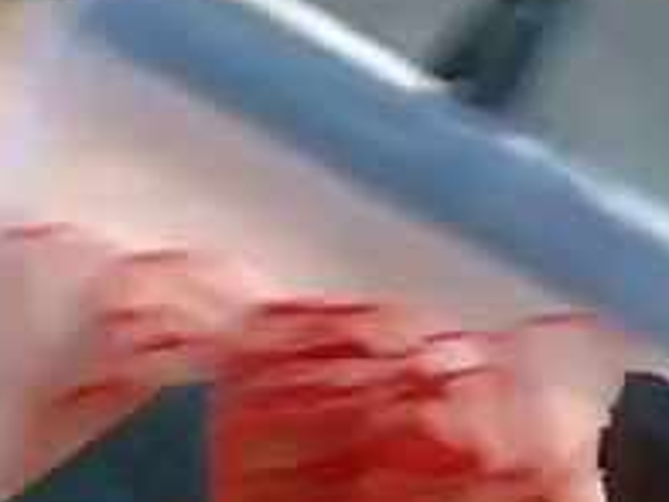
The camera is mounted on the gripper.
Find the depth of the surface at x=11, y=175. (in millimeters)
252
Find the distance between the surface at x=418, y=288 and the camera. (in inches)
11.2
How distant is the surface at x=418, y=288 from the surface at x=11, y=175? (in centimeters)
10.4
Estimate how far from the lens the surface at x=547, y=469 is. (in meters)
0.269
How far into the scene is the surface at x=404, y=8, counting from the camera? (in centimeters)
152.2
